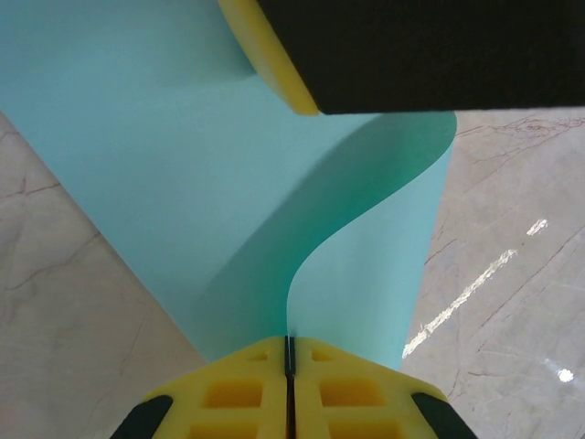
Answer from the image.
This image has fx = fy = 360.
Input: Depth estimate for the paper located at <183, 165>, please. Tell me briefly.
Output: It's roughly 8.7 cm from the lens.
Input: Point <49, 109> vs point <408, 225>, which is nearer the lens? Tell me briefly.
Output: The closer one is point <49, 109>.
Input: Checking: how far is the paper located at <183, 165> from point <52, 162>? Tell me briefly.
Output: About 2.7 cm.
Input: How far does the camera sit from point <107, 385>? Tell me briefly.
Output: Roughly 8.8 cm.
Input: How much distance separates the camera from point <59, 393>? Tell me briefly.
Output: 8.5 cm, roughly.
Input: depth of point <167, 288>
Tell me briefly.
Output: Roughly 9.0 cm.
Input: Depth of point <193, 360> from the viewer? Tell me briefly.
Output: The camera is 9.5 cm from point <193, 360>.
